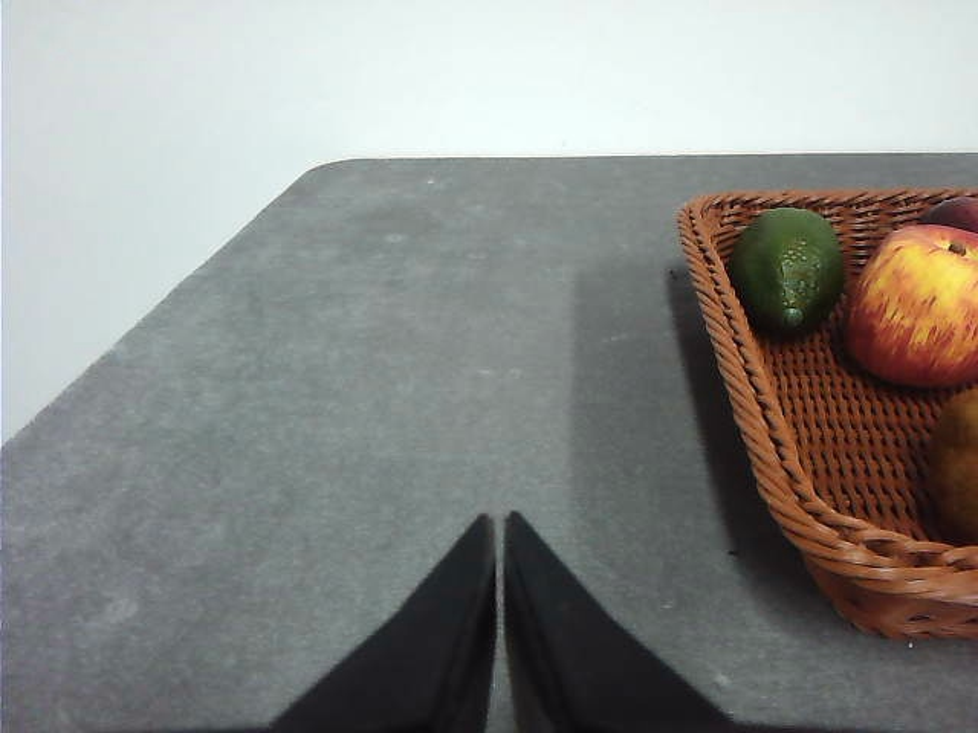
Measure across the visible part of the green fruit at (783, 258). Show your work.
Real size ≈ 6.8 cm
Endpoints: (761, 214), (817, 323)
Size in the image = √((817 − 761)² + (323 − 214)²) = 123 px
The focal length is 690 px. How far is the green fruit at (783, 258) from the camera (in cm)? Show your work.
Distance from the camera = focal length × real size / size in the image = 690 × 6.8 / 123 = 38.1 cm
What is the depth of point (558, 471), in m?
0.31
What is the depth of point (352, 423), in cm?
34.2
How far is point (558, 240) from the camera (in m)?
0.53
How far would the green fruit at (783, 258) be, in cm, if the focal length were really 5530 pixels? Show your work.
Distance from the camera = focal length × real size / size in the image = 5530 × 6.8 / 123 = 305.7 cm
